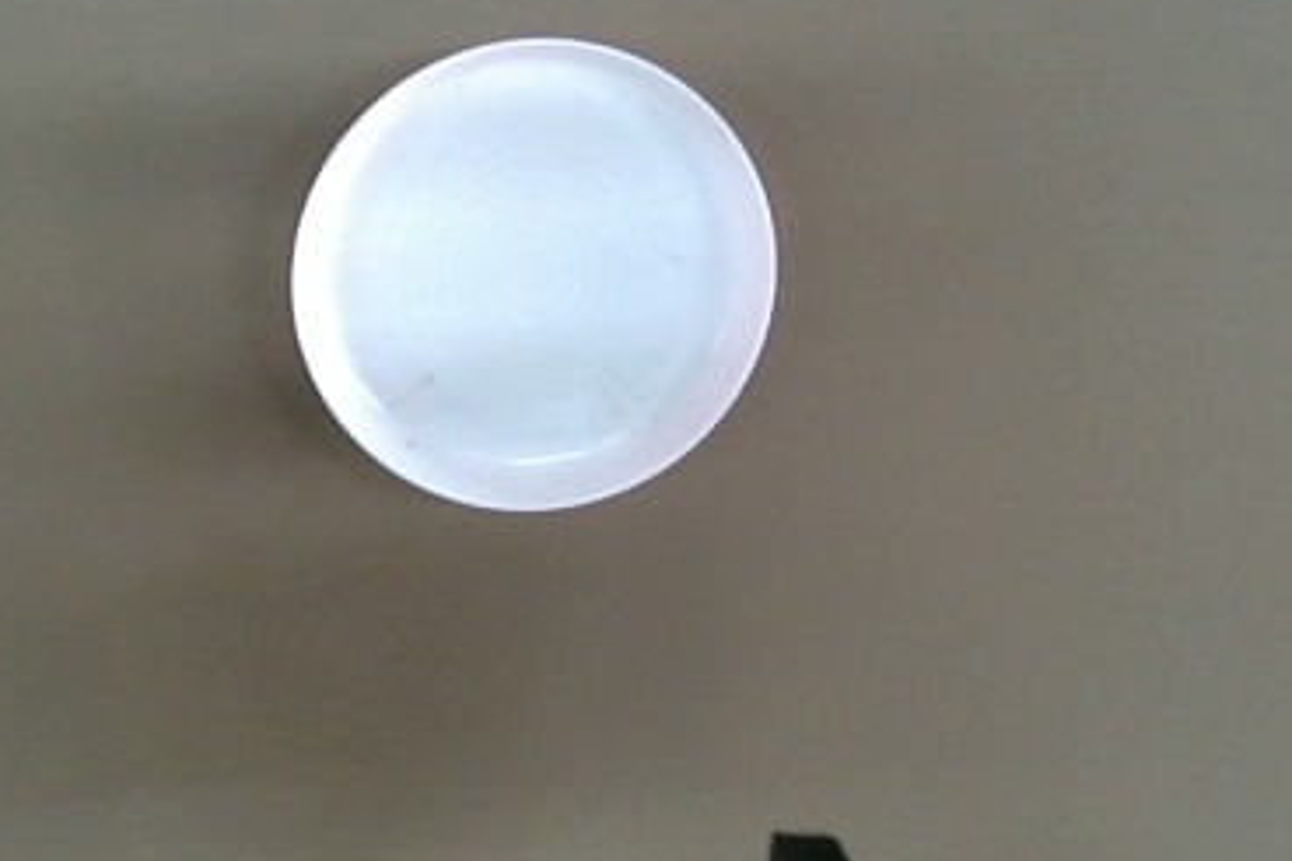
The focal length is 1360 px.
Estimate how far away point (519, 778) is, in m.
0.60
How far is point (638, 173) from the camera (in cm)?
52.2
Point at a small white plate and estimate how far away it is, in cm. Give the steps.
Pixel: (537, 229)
Edges: (362, 446), (701, 107)
Size in pixels = √((701 - 362)² + (446 - 107)²) = 479 px
Actual size ≈ 18.3 cm
Distance = focal length × actual size / size in pixels = 1360 × 18.3 / 479 = 52.0 cm
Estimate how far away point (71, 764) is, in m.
0.58
